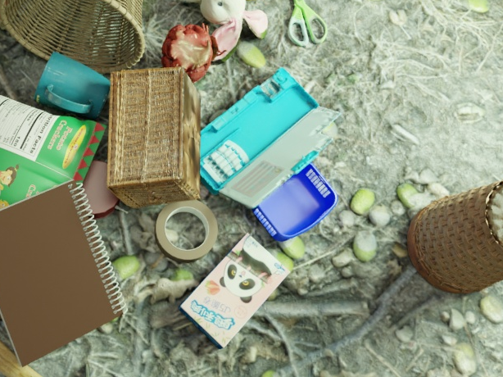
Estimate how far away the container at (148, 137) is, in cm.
111.8
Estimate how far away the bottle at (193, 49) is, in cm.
118.6
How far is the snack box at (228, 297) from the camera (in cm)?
111.3
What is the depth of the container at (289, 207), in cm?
115.0
